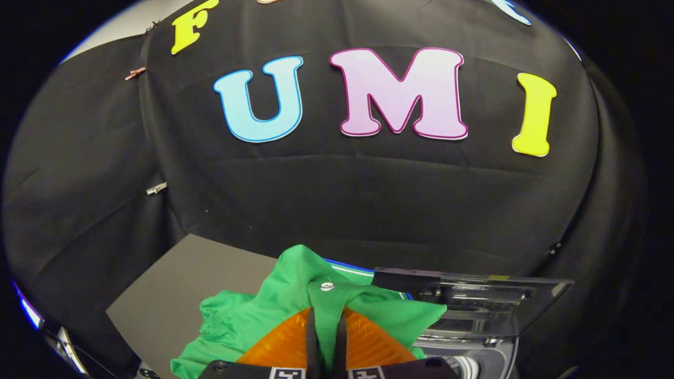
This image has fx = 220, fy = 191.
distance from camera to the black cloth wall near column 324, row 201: 30.9 inches
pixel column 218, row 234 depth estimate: 41.1 inches
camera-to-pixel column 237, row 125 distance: 27.7 inches
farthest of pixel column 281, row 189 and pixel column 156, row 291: pixel column 281, row 189
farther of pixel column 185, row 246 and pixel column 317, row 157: pixel column 317, row 157
